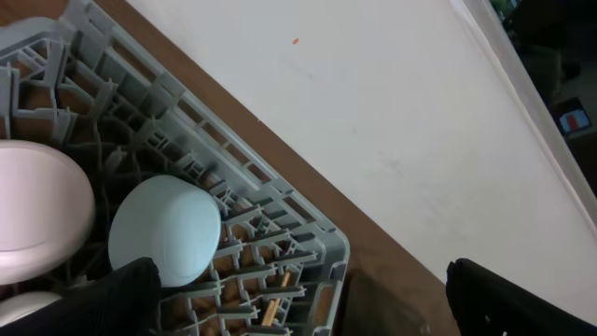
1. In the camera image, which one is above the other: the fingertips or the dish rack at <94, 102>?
The dish rack at <94, 102>
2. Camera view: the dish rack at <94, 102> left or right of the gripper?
Left
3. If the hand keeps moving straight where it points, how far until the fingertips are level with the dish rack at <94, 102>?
0.269 metres
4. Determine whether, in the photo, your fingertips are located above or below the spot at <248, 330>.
Above
